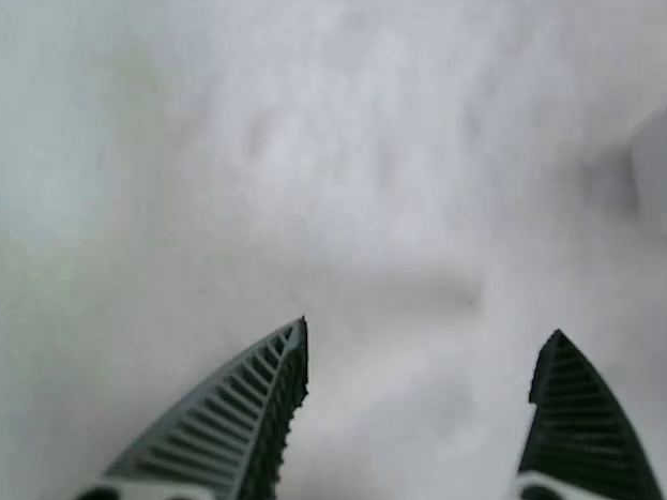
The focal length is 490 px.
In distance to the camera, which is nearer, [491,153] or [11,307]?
[491,153]

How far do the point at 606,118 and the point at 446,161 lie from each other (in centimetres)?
4.2

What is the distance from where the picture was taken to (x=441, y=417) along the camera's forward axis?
0.137m

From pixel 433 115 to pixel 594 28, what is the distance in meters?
0.047

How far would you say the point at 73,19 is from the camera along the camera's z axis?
0.492ft

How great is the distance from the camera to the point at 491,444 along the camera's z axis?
0.135 m

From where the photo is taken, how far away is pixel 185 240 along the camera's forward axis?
0.480 feet

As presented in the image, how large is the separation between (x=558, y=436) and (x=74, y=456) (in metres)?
0.141

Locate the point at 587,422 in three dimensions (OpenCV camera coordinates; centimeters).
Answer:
(4.3, 2.9, 8.5)

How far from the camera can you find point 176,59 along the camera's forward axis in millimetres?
145

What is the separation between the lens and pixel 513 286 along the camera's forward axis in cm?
13.4

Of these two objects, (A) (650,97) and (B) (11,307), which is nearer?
(A) (650,97)

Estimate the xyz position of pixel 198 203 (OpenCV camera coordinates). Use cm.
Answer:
(-4.1, -1.4, 14.5)

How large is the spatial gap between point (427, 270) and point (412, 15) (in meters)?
0.071

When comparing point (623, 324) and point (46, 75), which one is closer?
point (623, 324)

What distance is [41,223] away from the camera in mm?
153

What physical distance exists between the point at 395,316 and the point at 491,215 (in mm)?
38

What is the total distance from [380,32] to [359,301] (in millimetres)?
76

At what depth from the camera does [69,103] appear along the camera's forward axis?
0.494 feet

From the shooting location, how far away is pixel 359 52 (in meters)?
0.138

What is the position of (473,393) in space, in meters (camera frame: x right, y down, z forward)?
(0.038, 0.039, 0.136)
